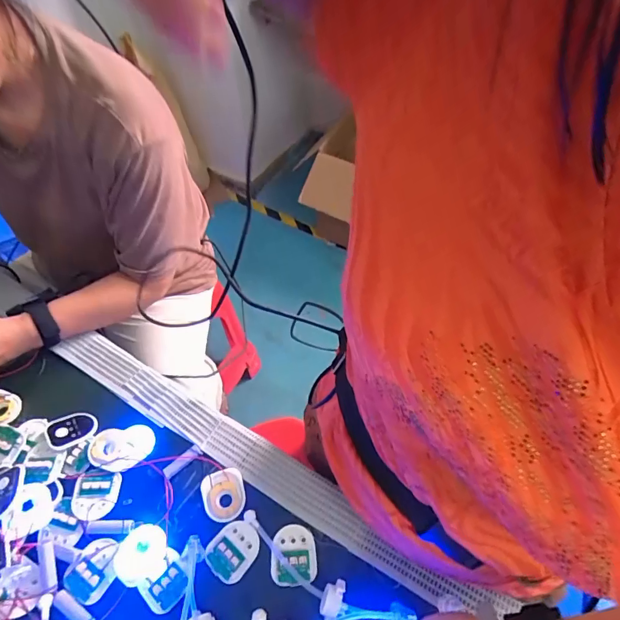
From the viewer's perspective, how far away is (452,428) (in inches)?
9.05

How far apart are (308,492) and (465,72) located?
0.47 metres

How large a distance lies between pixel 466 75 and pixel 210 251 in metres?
0.76

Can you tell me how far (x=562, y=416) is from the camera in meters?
0.19

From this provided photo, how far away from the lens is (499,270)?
20.0cm

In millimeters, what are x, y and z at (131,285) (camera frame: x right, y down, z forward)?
(-275, -38, 634)

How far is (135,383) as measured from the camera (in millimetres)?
588

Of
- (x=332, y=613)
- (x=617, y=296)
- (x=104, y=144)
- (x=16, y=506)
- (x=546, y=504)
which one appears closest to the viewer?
(x=617, y=296)

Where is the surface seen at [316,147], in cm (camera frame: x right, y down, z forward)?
(2.5, -61.3, 154.9)

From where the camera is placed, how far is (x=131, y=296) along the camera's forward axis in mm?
630

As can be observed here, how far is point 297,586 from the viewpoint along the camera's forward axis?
44.2cm

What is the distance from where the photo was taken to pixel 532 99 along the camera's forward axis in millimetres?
178

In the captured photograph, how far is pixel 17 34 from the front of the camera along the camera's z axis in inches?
18.70

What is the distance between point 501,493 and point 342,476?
0.24 metres

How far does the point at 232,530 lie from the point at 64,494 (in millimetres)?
210

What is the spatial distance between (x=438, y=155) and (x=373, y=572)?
441mm

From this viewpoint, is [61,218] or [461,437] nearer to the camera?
[461,437]

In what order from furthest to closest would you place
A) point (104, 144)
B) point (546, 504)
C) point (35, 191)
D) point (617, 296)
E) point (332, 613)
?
point (35, 191), point (104, 144), point (332, 613), point (546, 504), point (617, 296)

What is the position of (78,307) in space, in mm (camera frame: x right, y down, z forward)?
(-342, -3, 605)

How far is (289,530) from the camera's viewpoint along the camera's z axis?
477 millimetres

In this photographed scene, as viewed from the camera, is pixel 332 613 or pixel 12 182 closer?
pixel 332 613

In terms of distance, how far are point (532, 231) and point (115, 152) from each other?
520 millimetres

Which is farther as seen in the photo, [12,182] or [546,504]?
[12,182]
